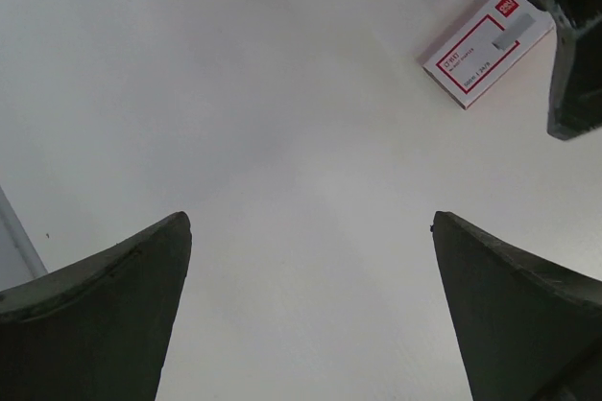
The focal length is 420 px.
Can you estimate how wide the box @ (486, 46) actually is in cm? ~4 centimeters.
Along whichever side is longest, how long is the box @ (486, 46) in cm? ~7 centimeters.
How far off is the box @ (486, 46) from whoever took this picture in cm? ~25 centimeters.
